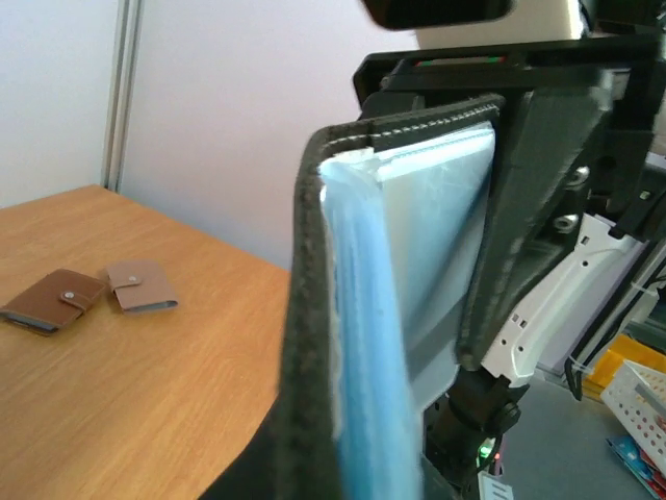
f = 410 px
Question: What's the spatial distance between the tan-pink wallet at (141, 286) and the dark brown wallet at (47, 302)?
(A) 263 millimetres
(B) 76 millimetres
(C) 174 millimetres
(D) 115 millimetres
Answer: D

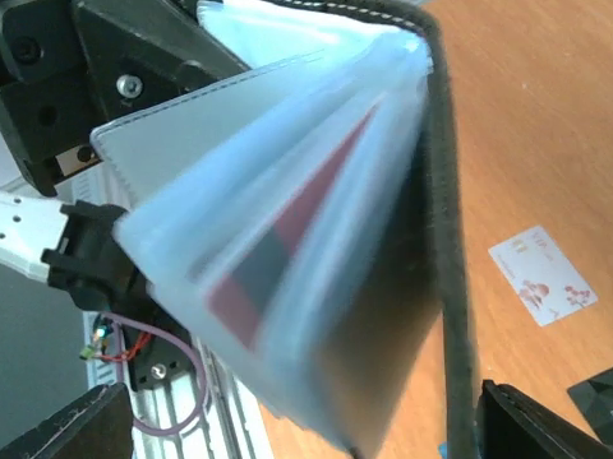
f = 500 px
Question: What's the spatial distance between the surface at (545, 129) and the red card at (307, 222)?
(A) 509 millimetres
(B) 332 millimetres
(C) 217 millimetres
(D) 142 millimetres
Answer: A

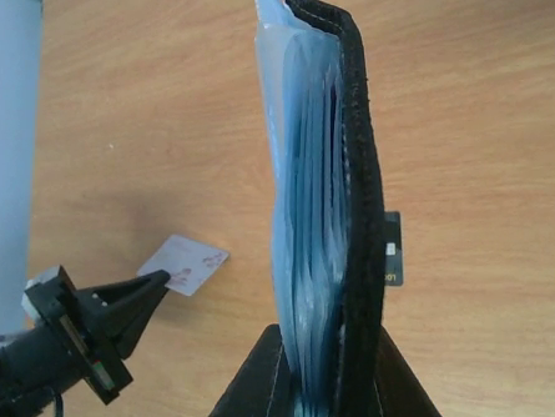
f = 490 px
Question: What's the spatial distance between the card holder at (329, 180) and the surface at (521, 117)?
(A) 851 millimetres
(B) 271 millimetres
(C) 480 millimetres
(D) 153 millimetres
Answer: B

